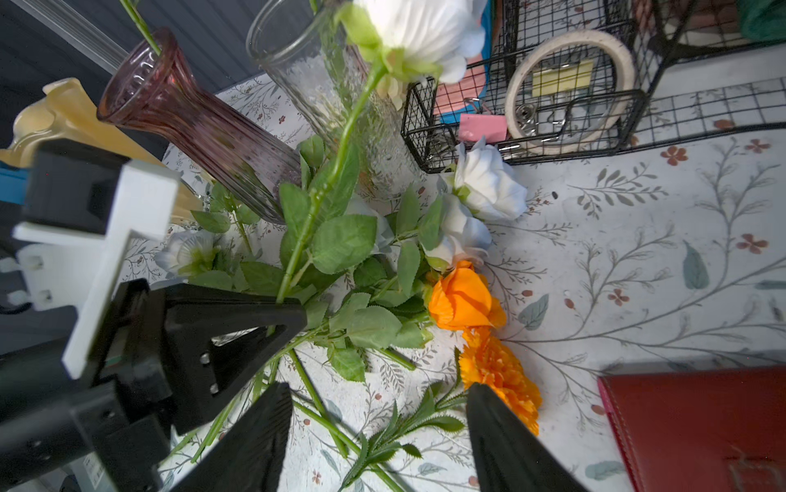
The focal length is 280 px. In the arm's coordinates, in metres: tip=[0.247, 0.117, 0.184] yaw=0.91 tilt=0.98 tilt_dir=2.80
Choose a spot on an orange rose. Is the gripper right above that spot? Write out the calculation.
Orange rose: pixel (462, 304)
Spot straight below the gripper: (469, 388)
Offset right in the image ≈ 0.011 m (measured parallel to the ground, though from here the point appears left of the landing spot)
Offset up in the image ≈ 0.056 m
Image right, in the arm's axes = (cos(yaw), sin(yaw)) = (cos(0.91), sin(0.91)) = (0.614, 0.790)
Image up, in the arm's axes = (-sin(yaw), cos(yaw)) = (-0.790, 0.614)
Move = offset right × image right + offset up × image up = 0.011 × (0.614, 0.790) + 0.056 × (-0.790, 0.614) = (-0.037, 0.043) m
Goal = tip + move = (0.247, 0.117) + (-0.037, 0.043) = (0.210, 0.160) m
Distance to move = √((-0.037)² + 0.043²) = 0.057 m
Lined up (within 0.02 m)? 0.057 ≥ 0.02, so no
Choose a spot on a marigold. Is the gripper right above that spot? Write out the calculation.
Marigold: pixel (489, 364)
Spot straight below the gripper: (469, 388)
Offset right in the image ≈ 0.025 m
Offset up in the image ≈ 0.015 m
Image right, in the arm's axes = (cos(yaw), sin(yaw)) = (cos(0.91), sin(0.91)) = (0.614, 0.790)
Image up, in the arm's axes = (-sin(yaw), cos(yaw)) = (-0.790, 0.614)
Move = offset right × image right + offset up × image up = 0.025 × (0.614, 0.790) + 0.015 × (-0.790, 0.614) = (0.004, 0.029) m
Goal = tip + move = (0.247, 0.117) + (0.004, 0.029) = (0.251, 0.146) m
Distance to move = √(0.004² + 0.029²) = 0.029 m
Lined up (within 0.02 m)? 0.029 ≥ 0.02, so no
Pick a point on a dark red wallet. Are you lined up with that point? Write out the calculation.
Dark red wallet: pixel (700, 426)
Spot straight below the gripper: (469, 388)
Offset right in the image ≈ 0.134 m
Offset up in the image ≈ -0.016 m
Image right, in the arm's axes = (cos(yaw), sin(yaw)) = (cos(0.91), sin(0.91)) = (0.614, 0.790)
Image up, in the arm's axes = (-sin(yaw), cos(yaw)) = (-0.790, 0.614)
Move = offset right × image right + offset up × image up = 0.134 × (0.614, 0.790) + (-0.016) × (-0.790, 0.614) = (0.095, 0.096) m
Goal = tip + move = (0.247, 0.117) + (0.095, 0.096) = (0.342, 0.213) m
Distance to move = √(0.095² + 0.096²) = 0.135 m
Lined up (within 0.02 m)? 0.135 ≥ 0.02, so no
